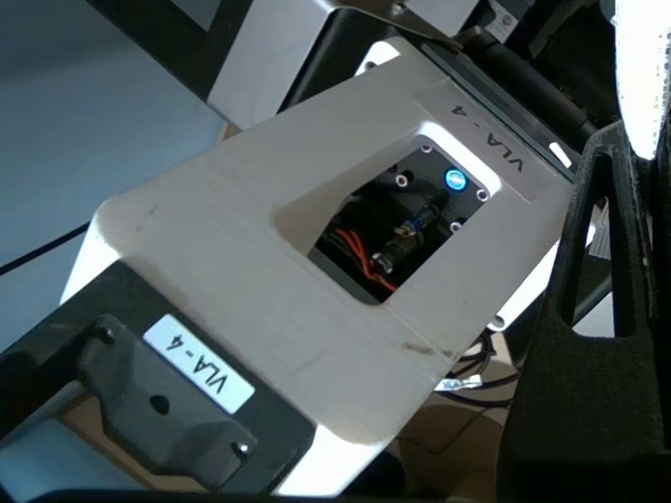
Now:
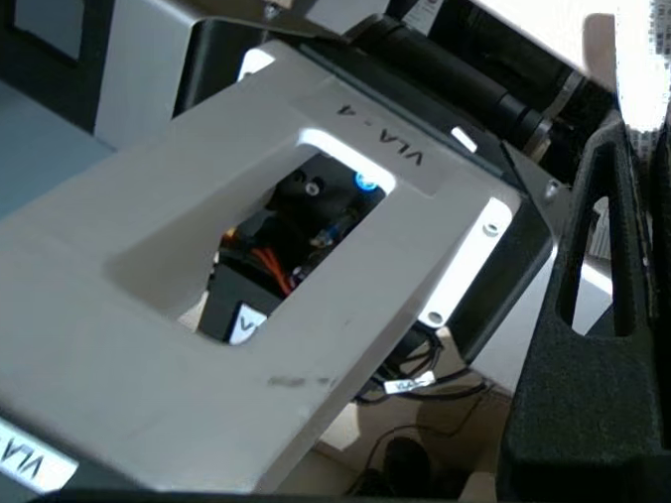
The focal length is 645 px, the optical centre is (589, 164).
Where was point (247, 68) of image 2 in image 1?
[372, 59]
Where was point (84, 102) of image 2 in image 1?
[205, 70]
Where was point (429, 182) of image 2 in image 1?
[528, 188]
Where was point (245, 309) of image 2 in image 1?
hidden
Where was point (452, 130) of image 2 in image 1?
[549, 144]
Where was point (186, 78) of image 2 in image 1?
[309, 60]
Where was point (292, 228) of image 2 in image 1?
[376, 215]
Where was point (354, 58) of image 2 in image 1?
[464, 63]
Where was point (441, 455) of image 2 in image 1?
[419, 475]
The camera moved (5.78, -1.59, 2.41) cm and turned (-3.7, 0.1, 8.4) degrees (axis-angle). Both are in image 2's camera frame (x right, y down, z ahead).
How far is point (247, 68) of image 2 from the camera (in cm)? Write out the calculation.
Match in image 1: (372, 59)
Lens distortion: small
Without the rotation = (372, 59) rotated by (3.7, -0.1, -8.4) degrees = (352, 49)
Shift in x = 352 − 247 = 105 px
Pixels from centre = 352 − 589 = -237 px
Depth = (focal length × move right − pixels from centre × move ahead) / shift = (645 × 5.78 − (-237) × 2.41) / 105 = (3728.1 − (-571.17)) / 105 = 4299.27 / 105 = 40.9 cm
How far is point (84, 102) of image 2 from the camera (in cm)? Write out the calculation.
Match in image 1: (205, 70)
Lens distortion: too large to triangulate
Estimated depth ≈ 44.5 cm
